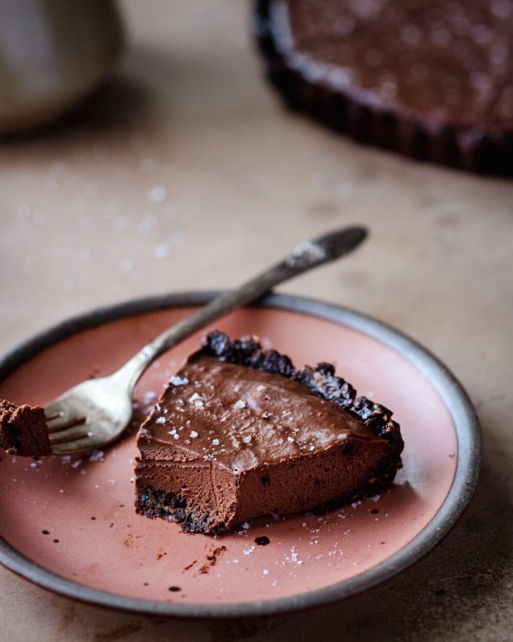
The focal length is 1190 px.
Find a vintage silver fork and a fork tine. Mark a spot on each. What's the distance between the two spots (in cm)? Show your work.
Vintage silver fork: pixel (113, 391), depth ≈ 43.8 cm
Fork tine: pixel (74, 446), depth ≈ 41.9 cm
Gap in the image plane ≈ 2.2 cm
Depth gap = 43.8 − 41.9 = 1.9 cm
Distance = √(gap in the image plane² + depth gap²) = √(2.2² + 1.9²) = 2.9 cm
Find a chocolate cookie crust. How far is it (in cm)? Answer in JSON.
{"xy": [259, 439], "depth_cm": 39.5}
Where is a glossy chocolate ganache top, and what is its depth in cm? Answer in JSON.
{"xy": [243, 417], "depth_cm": 40.4}
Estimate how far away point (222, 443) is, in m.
0.395
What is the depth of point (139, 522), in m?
0.396
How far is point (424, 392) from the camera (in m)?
0.428
